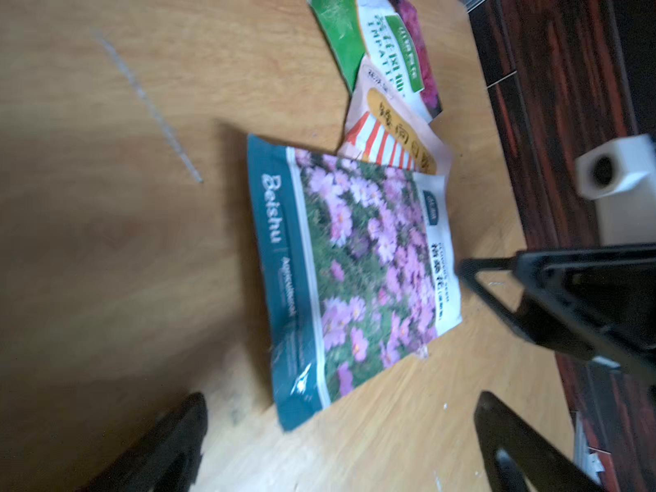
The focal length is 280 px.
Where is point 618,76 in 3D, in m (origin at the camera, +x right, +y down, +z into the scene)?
(0.393, -0.215, 0.364)

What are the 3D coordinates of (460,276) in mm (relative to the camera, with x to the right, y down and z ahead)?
(103, 22, 210)

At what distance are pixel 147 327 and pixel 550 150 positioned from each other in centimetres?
56.0

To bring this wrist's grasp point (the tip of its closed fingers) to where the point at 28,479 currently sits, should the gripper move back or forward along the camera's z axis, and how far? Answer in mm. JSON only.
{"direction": "back", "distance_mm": 23}

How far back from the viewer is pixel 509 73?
1.448 ft

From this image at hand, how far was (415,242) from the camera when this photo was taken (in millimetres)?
182

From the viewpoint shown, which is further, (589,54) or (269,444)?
(589,54)

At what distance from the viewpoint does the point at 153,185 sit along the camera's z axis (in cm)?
10.0

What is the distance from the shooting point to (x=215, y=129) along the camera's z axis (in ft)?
0.39

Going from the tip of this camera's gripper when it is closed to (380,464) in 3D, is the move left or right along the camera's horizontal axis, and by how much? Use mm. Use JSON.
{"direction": "right", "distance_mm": 27}

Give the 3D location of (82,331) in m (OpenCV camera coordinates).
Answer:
(-0.071, 0.023, 0.082)

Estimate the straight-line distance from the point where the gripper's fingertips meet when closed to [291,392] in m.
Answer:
0.02

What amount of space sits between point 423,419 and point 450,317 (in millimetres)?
71

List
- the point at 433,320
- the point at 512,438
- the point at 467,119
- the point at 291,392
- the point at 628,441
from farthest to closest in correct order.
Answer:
the point at 628,441 → the point at 467,119 → the point at 433,320 → the point at 291,392 → the point at 512,438

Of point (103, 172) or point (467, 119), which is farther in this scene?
point (467, 119)

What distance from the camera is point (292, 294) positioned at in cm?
11.5

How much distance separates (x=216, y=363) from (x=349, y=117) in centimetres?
14.9

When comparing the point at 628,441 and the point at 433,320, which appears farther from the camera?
the point at 628,441

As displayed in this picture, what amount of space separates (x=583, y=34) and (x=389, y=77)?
0.38 metres

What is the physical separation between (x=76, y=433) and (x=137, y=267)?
45mm

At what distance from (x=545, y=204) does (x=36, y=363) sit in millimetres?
590

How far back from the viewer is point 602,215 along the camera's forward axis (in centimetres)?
18.9

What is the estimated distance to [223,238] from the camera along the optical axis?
11.4cm

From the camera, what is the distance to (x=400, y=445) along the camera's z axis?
0.548 feet

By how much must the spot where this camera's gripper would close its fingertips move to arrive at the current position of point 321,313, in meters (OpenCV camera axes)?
(-0.006, -0.023, 0.027)

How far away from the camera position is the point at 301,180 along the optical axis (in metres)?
0.13

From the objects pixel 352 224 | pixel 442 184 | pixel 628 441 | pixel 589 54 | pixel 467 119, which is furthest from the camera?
pixel 628 441
